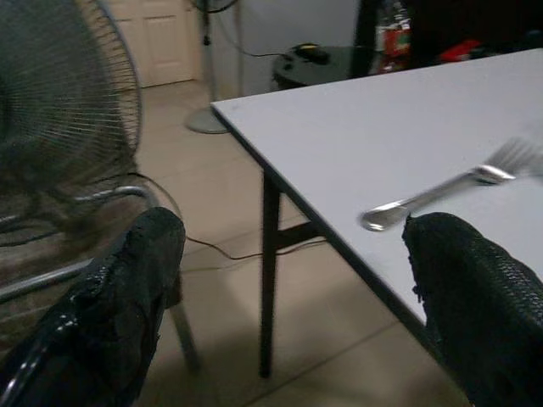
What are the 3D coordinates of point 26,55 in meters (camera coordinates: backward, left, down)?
(-0.429, 0.309, -0.182)

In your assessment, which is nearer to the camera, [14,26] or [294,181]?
[294,181]

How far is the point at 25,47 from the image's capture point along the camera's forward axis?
0.43 m

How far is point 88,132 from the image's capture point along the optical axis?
19.68 inches

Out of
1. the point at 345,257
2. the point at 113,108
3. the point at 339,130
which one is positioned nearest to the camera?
the point at 345,257

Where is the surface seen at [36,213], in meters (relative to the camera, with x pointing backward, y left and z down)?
(-0.572, 0.396, 0.022)

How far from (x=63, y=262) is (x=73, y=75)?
30.2 centimetres

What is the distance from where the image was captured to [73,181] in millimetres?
545

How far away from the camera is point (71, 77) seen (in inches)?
18.04

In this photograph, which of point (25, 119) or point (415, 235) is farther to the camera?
point (25, 119)

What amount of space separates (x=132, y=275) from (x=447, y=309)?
69 millimetres

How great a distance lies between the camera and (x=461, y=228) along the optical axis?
8.0cm

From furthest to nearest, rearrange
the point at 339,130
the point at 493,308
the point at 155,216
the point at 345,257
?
the point at 339,130, the point at 345,257, the point at 155,216, the point at 493,308

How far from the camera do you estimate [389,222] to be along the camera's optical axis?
248 mm

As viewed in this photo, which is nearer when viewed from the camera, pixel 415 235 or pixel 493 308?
pixel 493 308

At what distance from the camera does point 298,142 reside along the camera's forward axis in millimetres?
350

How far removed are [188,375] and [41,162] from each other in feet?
1.97

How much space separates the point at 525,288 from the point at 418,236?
0.03 m

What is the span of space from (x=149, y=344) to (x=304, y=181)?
23.4cm

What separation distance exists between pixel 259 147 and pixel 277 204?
17.2 centimetres

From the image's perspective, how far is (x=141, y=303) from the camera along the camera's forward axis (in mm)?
69

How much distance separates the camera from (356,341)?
855 mm

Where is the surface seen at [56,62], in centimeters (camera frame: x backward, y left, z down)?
(-44.4, 28.1, -18.0)
